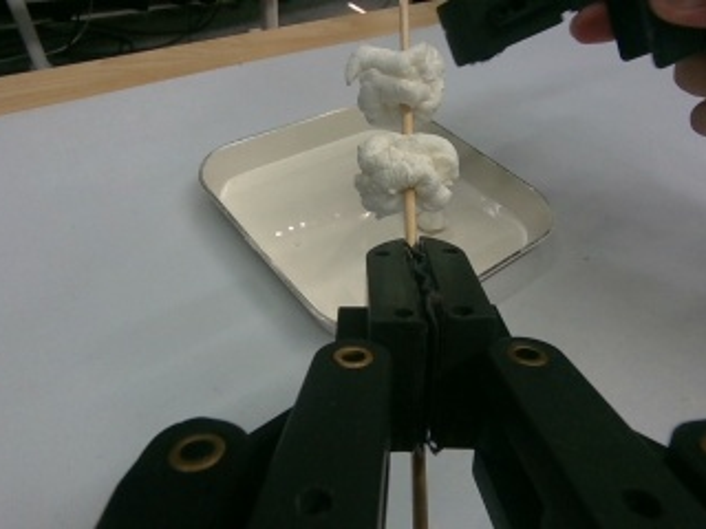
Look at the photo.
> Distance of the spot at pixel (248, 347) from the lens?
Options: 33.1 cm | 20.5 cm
20.5 cm
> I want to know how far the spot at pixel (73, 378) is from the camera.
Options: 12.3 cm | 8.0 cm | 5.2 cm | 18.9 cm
18.9 cm
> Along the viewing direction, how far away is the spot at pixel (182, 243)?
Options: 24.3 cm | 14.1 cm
24.3 cm
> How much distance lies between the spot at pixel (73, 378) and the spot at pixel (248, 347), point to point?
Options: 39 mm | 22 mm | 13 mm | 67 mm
67 mm
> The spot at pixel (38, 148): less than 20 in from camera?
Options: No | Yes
Yes
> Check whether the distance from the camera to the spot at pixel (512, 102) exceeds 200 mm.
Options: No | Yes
Yes
